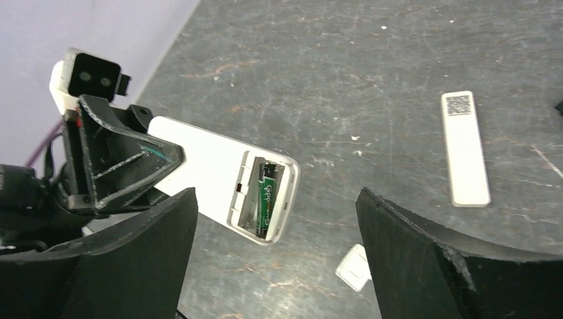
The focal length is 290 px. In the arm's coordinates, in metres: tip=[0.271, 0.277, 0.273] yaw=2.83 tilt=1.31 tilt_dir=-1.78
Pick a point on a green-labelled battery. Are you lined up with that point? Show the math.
Green-labelled battery: pixel (266, 177)
Spot straight below the gripper: (287, 200)
Gap right in the image ≈ -0.012 m
Gap up in the image ≈ 0.014 m
Image right, in the arm's axes = (cos(yaw), sin(yaw)) = (cos(2.83), sin(2.83)) = (-0.952, 0.307)
Image up, in the arm's axes = (-sin(yaw), cos(yaw)) = (-0.307, -0.952)
Move = gap right · image right + gap up · image up = -0.012 · (-0.952, 0.307) + 0.014 · (-0.307, -0.952) = (0.007, -0.017) m
Target = tip + move = (0.271, 0.277) + (0.007, -0.017) = (0.278, 0.260) m
Length of the move = √(0.007² + (-0.017)²) = 0.018 m
Lined up (within 0.02 m)? 0.018 < 0.02, so yes
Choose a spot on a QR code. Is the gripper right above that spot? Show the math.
QR code: pixel (458, 103)
Spot straight below the gripper: (287, 200)
Gap right in the image ≈ 0.156 m
Gap up in the image ≈ 0.169 m
Image right, in the arm's axes = (cos(yaw), sin(yaw)) = (cos(2.83), sin(2.83)) = (-0.952, 0.307)
Image up, in the arm's axes = (-sin(yaw), cos(yaw)) = (-0.307, -0.952)
Move = gap right · image right + gap up · image up = 0.156 · (-0.952, 0.307) + 0.169 · (-0.307, -0.952) = (-0.200, -0.113) m
Target = tip + move = (0.271, 0.277) + (-0.200, -0.113) = (0.071, 0.164) m
Length of the move = √((-0.200)² + (-0.113)²) = 0.230 m
Lined up (within 0.02 m)? 0.230 ≥ 0.02, so no
